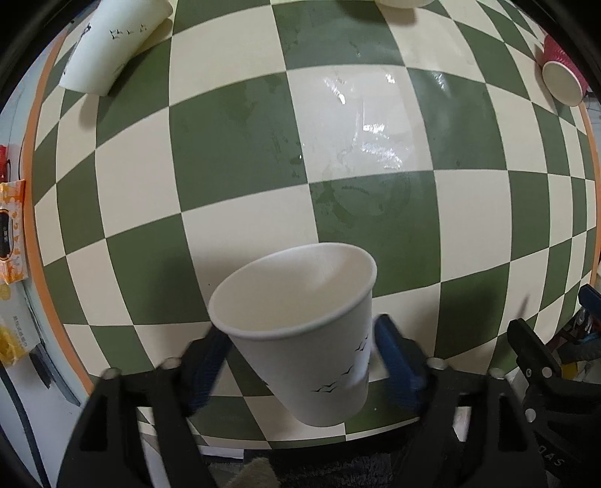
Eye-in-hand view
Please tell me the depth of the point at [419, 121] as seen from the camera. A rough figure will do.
12 cm.
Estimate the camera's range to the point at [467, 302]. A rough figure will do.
15 cm.
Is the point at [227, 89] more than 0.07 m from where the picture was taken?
Yes.
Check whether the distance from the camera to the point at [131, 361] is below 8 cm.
No.
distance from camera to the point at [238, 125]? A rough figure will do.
12 cm.
